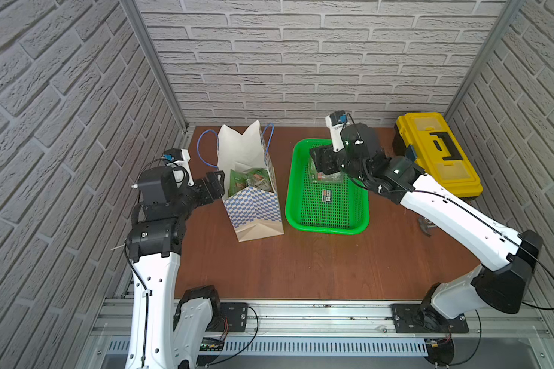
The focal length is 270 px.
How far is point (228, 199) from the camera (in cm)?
69.4
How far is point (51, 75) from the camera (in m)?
0.586
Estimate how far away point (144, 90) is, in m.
0.961
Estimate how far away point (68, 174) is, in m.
0.640
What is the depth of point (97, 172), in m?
0.735
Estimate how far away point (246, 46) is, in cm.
97.3
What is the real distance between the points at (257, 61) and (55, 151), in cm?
66.2
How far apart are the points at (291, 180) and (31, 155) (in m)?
0.649
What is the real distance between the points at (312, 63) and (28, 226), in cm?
90.8
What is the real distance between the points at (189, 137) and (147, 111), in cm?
24.3
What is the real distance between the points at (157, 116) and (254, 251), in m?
0.636
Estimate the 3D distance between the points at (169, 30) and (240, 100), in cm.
35.9
